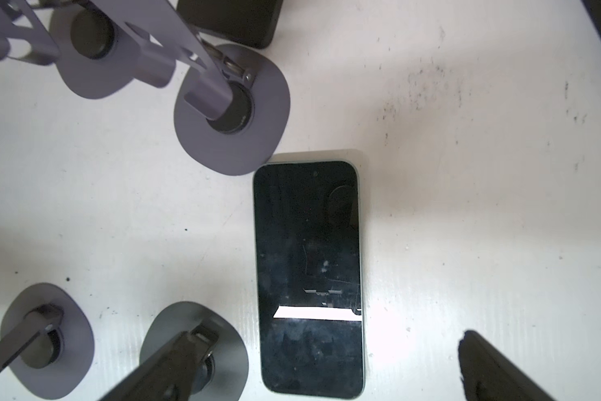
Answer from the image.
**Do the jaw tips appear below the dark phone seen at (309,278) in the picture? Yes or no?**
yes

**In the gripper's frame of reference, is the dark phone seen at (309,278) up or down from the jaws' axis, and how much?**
down 48 mm

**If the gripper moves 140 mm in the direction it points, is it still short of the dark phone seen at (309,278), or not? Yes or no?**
no

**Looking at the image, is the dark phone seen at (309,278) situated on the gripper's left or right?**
left

